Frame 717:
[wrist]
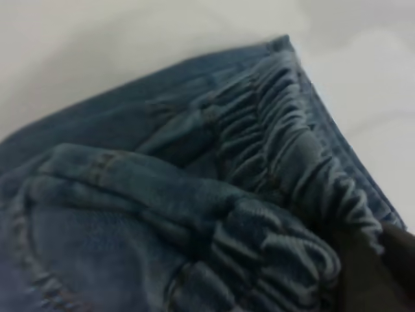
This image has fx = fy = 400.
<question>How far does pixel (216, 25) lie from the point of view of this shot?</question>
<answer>approx. 33.2cm</answer>
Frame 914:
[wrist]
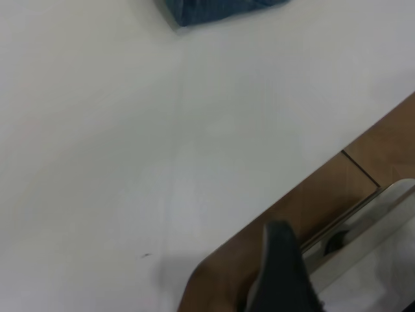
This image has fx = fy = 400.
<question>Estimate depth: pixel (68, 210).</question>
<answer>approx. 37.1cm</answer>
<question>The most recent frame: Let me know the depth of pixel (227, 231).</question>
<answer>approx. 38.8cm</answer>
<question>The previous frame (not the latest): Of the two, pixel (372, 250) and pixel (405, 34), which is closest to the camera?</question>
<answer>pixel (372, 250)</answer>
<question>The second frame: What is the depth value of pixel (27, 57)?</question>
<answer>approx. 39.4cm</answer>
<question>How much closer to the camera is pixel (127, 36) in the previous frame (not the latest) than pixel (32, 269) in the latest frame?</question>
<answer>5.4cm</answer>
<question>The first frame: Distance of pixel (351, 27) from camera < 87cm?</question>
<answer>yes</answer>
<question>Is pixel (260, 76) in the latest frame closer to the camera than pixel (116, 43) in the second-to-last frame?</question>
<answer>no</answer>
